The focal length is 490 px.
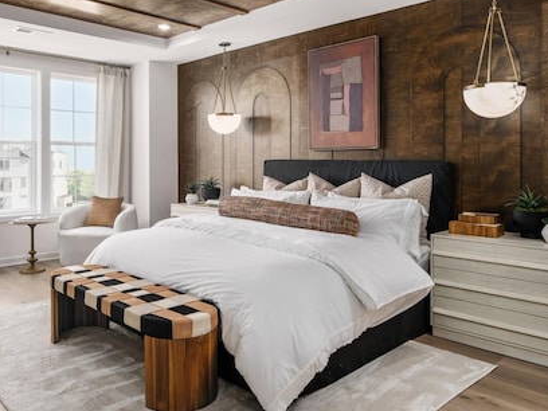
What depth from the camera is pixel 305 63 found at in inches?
190

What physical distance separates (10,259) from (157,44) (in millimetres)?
2966

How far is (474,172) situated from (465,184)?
109 mm

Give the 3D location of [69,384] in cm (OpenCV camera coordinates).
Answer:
(-109, 95, 251)

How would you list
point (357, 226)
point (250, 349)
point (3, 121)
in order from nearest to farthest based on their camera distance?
point (250, 349), point (357, 226), point (3, 121)

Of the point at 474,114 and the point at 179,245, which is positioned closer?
the point at 179,245

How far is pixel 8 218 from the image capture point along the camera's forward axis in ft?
17.5

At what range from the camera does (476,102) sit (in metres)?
3.37

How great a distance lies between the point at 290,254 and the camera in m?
2.89

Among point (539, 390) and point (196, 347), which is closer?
point (196, 347)

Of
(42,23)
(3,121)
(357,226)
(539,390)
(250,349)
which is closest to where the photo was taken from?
(250,349)

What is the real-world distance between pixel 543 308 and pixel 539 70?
5.15 feet

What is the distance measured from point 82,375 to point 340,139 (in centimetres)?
295

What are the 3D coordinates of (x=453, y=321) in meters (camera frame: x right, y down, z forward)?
(1.18, 0.77, 3.46)

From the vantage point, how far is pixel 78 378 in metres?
2.59

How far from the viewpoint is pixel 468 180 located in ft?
12.7

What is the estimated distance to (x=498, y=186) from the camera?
371 centimetres

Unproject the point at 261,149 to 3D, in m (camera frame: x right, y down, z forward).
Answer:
(-0.15, -0.60, 5.28)

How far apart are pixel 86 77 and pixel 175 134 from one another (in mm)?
1320

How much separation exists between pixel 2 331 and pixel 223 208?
6.23ft

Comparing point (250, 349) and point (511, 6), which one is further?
point (511, 6)

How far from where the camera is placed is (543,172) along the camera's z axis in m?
3.53

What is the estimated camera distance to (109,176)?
607 cm
